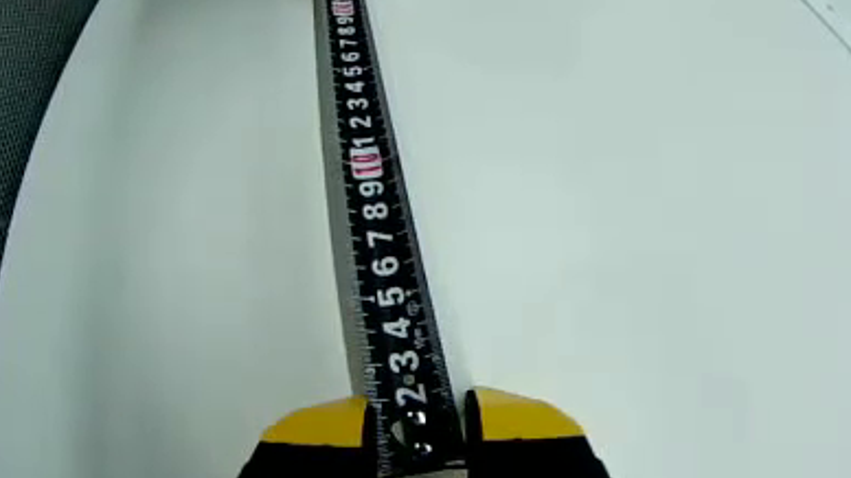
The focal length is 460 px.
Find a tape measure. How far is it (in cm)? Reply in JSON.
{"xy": [389, 321], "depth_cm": 13.0}
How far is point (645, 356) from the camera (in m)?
0.136
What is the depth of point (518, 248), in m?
0.160
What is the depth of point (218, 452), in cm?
11.6
